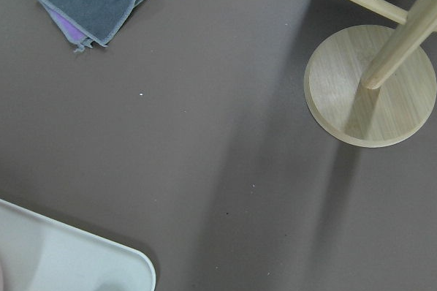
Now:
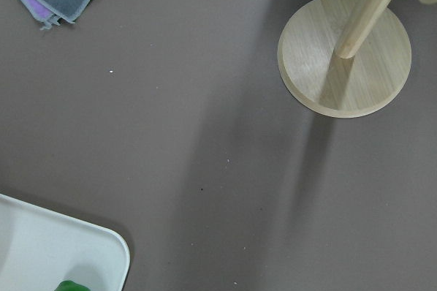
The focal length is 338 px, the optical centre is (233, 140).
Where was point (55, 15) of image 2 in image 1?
[88, 38]
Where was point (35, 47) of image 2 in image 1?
[68, 68]
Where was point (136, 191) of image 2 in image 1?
[162, 213]
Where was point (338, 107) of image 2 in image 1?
[364, 137]
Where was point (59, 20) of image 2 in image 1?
[92, 43]
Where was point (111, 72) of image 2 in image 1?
[141, 94]
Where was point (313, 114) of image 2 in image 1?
[339, 143]
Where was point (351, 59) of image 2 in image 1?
[377, 90]
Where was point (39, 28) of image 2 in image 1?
[72, 50]
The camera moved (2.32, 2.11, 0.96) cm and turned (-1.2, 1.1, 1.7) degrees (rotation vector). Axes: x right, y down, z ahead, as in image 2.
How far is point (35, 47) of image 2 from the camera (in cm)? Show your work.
In image 1: (68, 68)
Lens distortion: small
Corrected for the turn = (68, 68) rotated by (1.2, -1.1, -1.7) degrees = (57, 65)
Parallax in x = 57 − 35 = 22 px
Pixels from centre = 57 − 233 = -176 px
Depth = (focal length × move right − pixels from centre × move ahead) ÷ parallax = (338 × 2.32 − (-176) × 0.96) ÷ 22 = (784.16 − (-168.96)) ÷ 22 = 953.12 ÷ 22 = 43.3 cm
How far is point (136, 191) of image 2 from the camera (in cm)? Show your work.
In image 1: (162, 213)
Lens distortion: small
Corrected for the turn = (162, 213) rotated by (1.2, -1.1, -1.7) degrees = (158, 208)
Parallax in x = 158 − 136 = 22 px
Pixels from centre = 158 − 233 = -75 px
Depth = (focal length × move right − pixels from centre × move ahead) ÷ parallax = (338 × 2.32 − (-75) × 0.96) ÷ 22 = (784.16 − (-72)) ÷ 22 = 856.16 ÷ 22 = 38.9 cm
